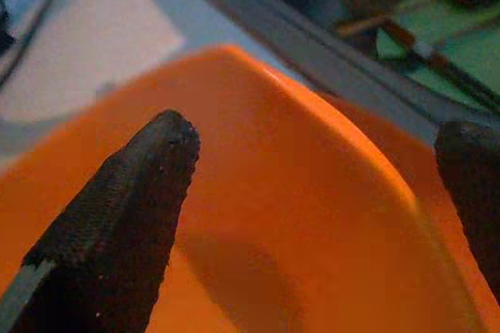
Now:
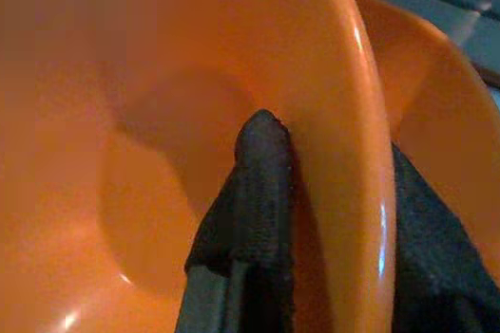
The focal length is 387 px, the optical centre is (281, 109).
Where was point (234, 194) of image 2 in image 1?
on the gripper
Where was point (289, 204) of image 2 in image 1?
on the gripper
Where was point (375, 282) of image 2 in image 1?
out of view
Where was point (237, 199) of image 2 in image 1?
on the gripper
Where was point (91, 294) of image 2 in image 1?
out of view
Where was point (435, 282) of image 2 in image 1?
on the gripper
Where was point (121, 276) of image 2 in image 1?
out of view
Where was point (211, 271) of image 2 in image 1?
on the gripper
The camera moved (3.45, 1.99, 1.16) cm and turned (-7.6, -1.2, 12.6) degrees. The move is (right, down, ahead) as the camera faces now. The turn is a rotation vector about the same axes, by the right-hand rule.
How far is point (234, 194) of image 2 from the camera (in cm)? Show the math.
Same point in image 1: it moves with the camera, so can't triangulate
Estimated depth: about 6.8 cm
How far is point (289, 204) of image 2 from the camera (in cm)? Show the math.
Same point in image 1: it moves with the camera, so can't triangulate
Estimated depth: about 6.8 cm
